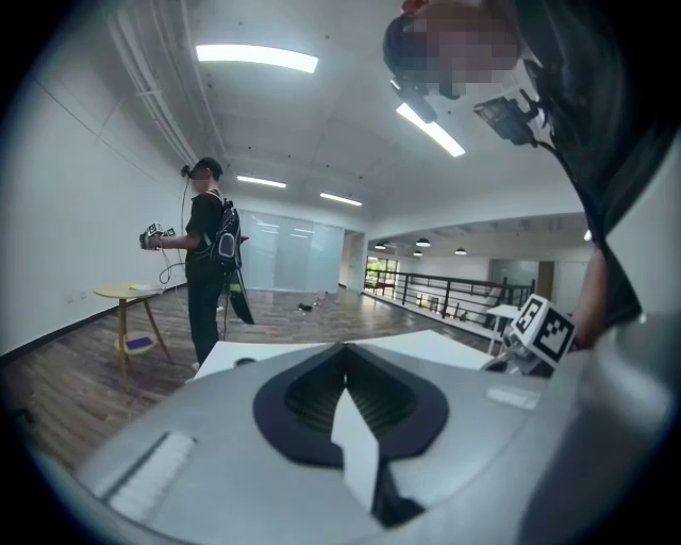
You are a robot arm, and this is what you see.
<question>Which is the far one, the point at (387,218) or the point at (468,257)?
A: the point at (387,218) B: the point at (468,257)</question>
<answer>A: the point at (387,218)</answer>
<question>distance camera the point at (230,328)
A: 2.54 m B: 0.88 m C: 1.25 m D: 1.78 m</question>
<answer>D: 1.78 m</answer>
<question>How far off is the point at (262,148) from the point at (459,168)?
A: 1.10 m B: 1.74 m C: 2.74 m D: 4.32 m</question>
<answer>D: 4.32 m</answer>
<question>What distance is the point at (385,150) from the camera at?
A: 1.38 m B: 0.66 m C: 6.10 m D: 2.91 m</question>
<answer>D: 2.91 m</answer>
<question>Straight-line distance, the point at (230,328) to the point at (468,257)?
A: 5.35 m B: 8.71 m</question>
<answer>A: 5.35 m</answer>
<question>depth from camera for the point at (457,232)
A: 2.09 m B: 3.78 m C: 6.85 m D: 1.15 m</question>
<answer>B: 3.78 m</answer>
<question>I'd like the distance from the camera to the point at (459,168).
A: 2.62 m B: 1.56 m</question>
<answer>A: 2.62 m</answer>
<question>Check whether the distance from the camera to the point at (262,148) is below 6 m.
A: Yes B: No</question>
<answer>A: Yes</answer>
